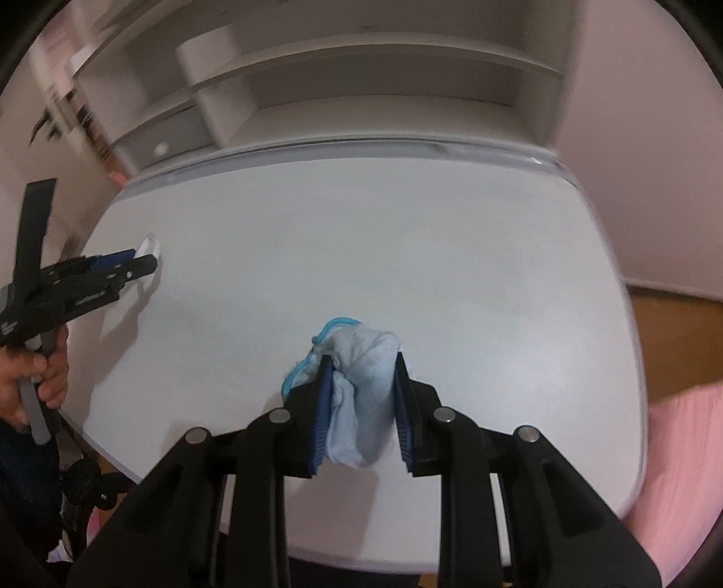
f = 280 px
**Question:** How far into the scene is pixel x=260, y=166, counting from the camera? Answer in a sentence.
**Answer:** In camera coordinates, pixel x=260, y=166 has a depth of 32.0 cm.

**Question:** How far does the camera sit from pixel x=153, y=280? Answer in a sentence.
**Answer:** Pixel x=153, y=280 sits 25.3 cm from the camera.

**Question:** what depth is pixel x=583, y=345 at
Answer in a sentence.
**Answer:** From the look of it, pixel x=583, y=345 is 17.0 cm from the camera.

